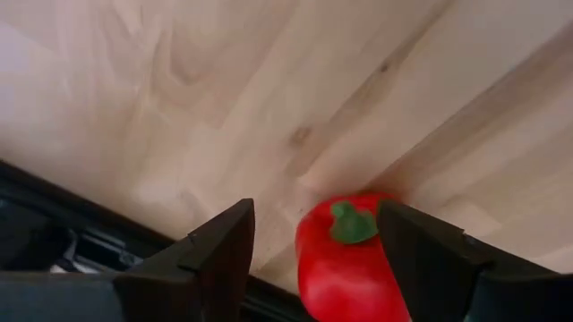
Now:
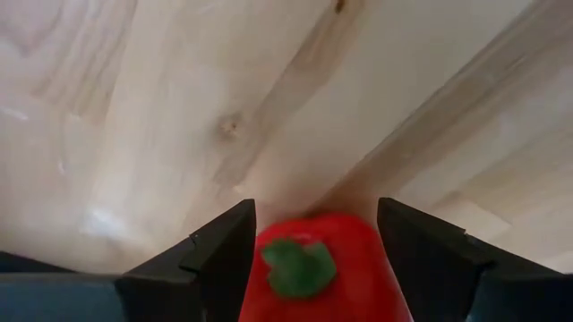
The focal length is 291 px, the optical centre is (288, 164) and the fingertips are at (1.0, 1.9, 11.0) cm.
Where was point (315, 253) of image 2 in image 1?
[365, 216]
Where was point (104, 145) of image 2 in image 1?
[215, 142]
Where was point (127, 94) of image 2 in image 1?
[241, 110]
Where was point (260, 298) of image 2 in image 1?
[323, 242]
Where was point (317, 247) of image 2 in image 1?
[366, 213]
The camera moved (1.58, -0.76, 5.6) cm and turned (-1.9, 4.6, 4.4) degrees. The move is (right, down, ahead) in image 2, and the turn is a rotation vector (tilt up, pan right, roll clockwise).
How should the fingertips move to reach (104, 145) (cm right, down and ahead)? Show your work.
Match in image 1: (215, 142)
Lens distortion: small
With the camera's turn undone = (215, 142) rotated by (1.9, -4.6, -4.4) degrees = (187, 138)
Shift in x = 187 − 104 = 83 px
Pixels from centre = 187 − 288 = -101 px
Depth = (focal length × move right − pixels from centre × move ahead) / shift = (291 × 1.58 − (-101) × 5.6) / 83 = (459.78 − (-565.6)) / 83 = 1025.38 / 83 = 12.4 cm
Right of the camera ≈ -8.0 cm
Down from the camera ≈ -0.8 cm
From the fingertips = (right, down, depth) − fingertips = (-8.0, -0.8, 12.4) − (1.0, 1.9, 11.0) = (-9.0, -2.7, 1.4) cm
Between the fingers? no
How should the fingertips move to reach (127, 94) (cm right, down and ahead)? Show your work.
Match in image 1: (241, 110)
Lens distortion: small
With the camera's turn undone = (241, 110) rotated by (1.9, -4.6, -4.4) degrees = (212, 104)
Shift in x = 212 − 127 = 85 px
Pixels from centre = 212 − 288 = -76 px
Depth = (focal length × move right − pixels from centre × move ahead) / shift = (291 × 1.58 − (-76) × 5.6) / 85 = (459.78 − (-425.6)) / 85 = 885.38 / 85 = 10.4 cm
Right of the camera = (x − centre x) × depth / focal length = (127 − 288) × 10.4 / 291 = -5.8 cm
Down from the camera = (y − centre y) × depth / focal length = (94 − 164) × 10.4 / 291 = -2.5 cm
From the fingertips = (right, down, depth) − fingertips = (-5.8, -2.5, 10.4) − (1.0, 1.9, 11.0) = (-6.8, -4.4, -0.6) cm
Between the fingers? no
